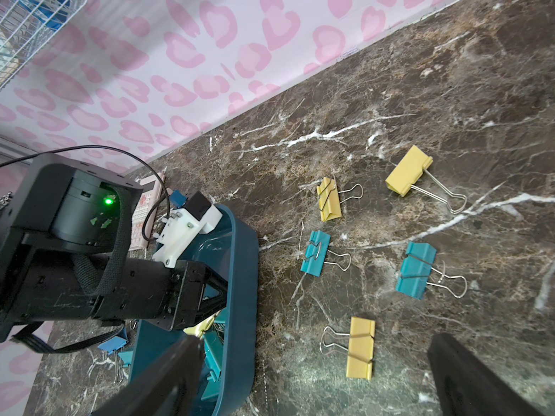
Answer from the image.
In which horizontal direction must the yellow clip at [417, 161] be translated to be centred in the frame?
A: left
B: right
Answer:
A
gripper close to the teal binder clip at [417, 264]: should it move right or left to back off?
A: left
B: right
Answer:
A
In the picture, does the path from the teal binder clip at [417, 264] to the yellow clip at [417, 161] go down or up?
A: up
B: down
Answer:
A
